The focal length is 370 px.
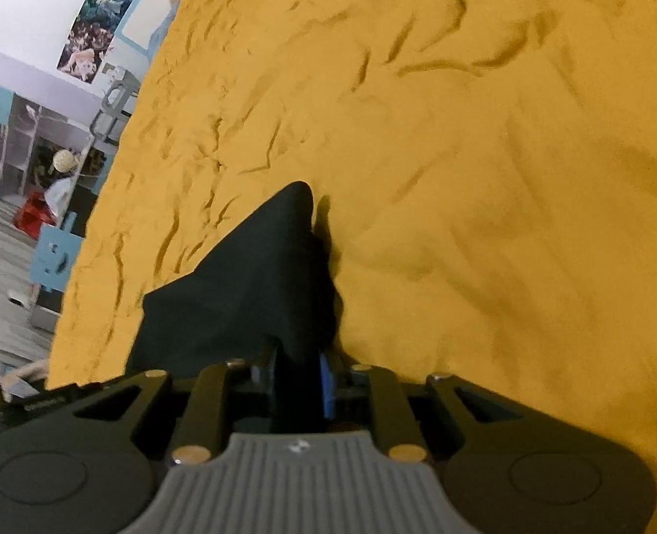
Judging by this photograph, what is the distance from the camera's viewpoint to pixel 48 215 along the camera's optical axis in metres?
2.04

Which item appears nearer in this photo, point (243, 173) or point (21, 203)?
point (243, 173)

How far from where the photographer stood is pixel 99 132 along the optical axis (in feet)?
5.18

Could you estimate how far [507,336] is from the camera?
0.10m

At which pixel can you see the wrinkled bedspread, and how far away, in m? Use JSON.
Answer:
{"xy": [477, 153], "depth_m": 0.134}

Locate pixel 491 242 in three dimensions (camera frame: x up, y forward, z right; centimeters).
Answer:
(0.8, 11.2, 5.3)

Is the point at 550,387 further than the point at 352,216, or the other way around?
the point at 352,216

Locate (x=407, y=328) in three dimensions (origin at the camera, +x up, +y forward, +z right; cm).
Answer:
(-2.1, 12.5, 2.8)

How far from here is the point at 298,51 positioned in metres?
0.34

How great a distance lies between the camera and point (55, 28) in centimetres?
128.1

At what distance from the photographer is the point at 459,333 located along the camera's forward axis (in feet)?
0.36

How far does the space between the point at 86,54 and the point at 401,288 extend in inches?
88.83

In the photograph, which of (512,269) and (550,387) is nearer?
(550,387)

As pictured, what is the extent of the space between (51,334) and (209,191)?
8.318 ft

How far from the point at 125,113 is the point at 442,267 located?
2.03m

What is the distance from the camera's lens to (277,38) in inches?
16.89

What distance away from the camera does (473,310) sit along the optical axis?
0.11m

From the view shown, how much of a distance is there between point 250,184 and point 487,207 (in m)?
0.23
